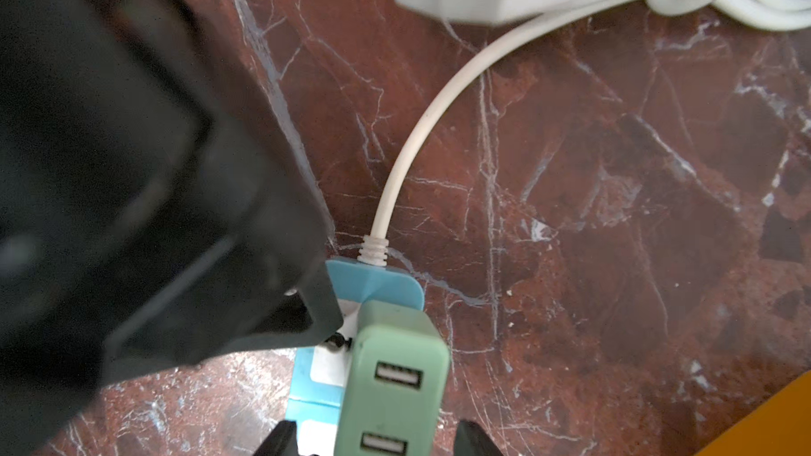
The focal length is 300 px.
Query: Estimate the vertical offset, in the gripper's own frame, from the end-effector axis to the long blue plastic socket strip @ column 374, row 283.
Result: up by 2.6 cm
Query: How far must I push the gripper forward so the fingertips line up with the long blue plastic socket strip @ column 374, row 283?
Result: 4.3 cm
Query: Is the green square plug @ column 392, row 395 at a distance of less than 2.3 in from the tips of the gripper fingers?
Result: yes
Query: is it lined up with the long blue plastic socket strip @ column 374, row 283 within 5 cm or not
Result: yes
